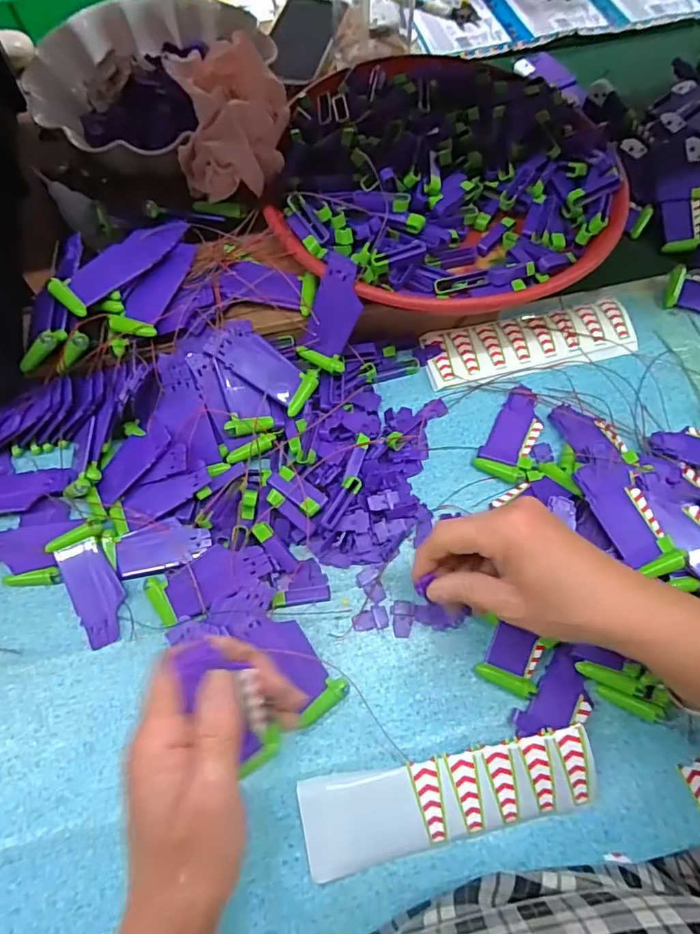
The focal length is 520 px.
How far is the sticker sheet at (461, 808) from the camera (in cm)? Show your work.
Endpoints: (302, 833), (594, 772)
True size ≈ 19.5 cm
Size in pixels = √((594 − 302)² + (833 − 772)²) = 298 px
Depth = focal length × true size ÷ size in pixels = 520 × 19.5 ÷ 298 = 34.0 cm
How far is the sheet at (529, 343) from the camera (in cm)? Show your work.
Endpoints: (427, 366), (631, 323)
True size ≈ 19.3 cm
Size in pixels = √((631 − 427)² + (366 − 323)²) = 208 px
Depth = focal length × true size ÷ size in pixels = 520 × 19.3 ÷ 208 = 48.2 cm
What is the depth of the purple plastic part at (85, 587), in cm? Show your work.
Endpoints: (75, 544), (115, 642)
True size ≈ 8.0 cm
Size in pixels = √((115 − 75)² + (642 − 544)²) = 106 px
Depth = focal length × true size ÷ size in pixels = 520 × 8.0 ÷ 106 = 39.2 cm
